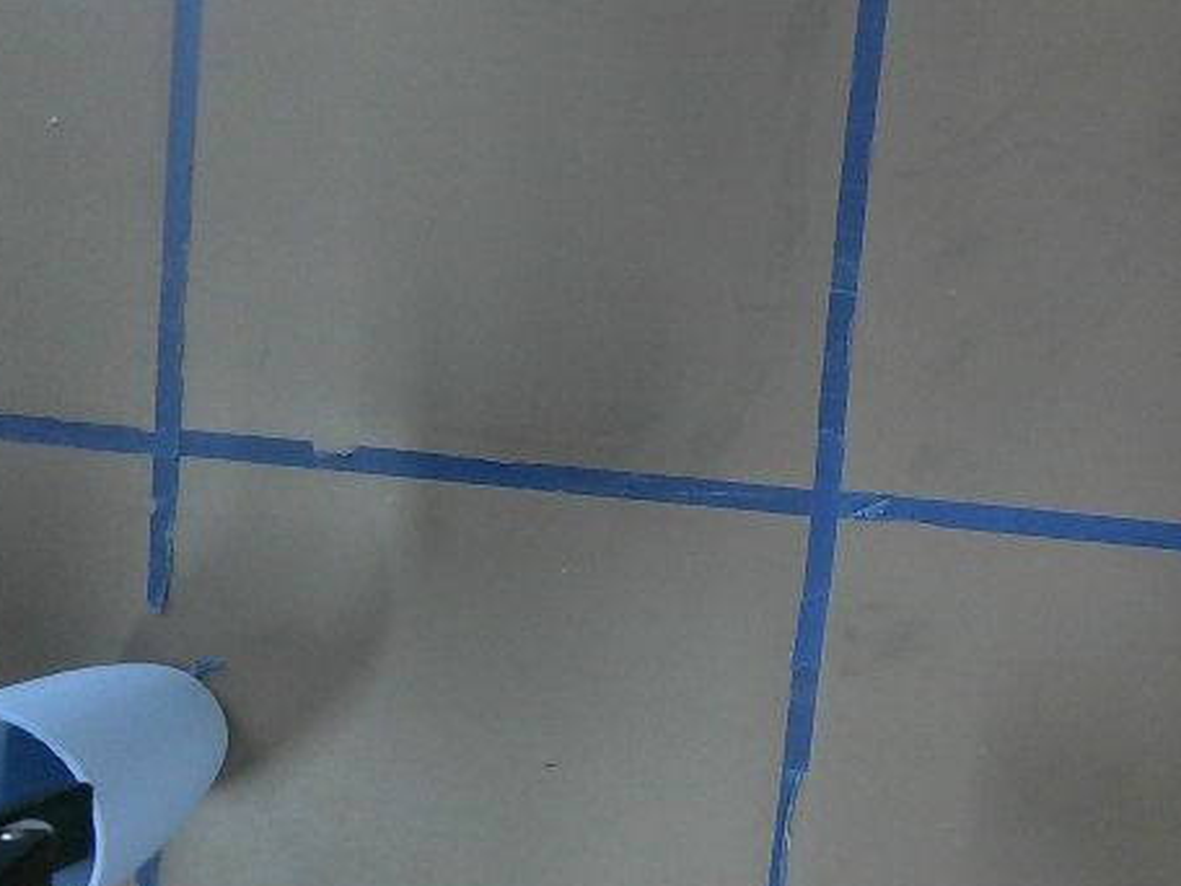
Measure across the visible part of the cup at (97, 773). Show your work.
True size ≈ 6.7 cm
Edge pixels: (25, 683), (157, 849)
Size in the image = √((157 - 25)² + (849 - 683)²) = 212 px
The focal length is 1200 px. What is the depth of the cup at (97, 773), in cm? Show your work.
Distance from the camera = focal length · true size / size in the image = 1200 · 6.7 / 212 = 37.9 cm
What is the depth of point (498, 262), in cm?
43.6
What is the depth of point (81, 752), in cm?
35.7
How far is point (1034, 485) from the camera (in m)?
0.440
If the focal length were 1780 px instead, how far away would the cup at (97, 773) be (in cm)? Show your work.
Distance from the camera = focal length · true size / size in the image = 1780 · 6.7 / 212 = 56.3 cm
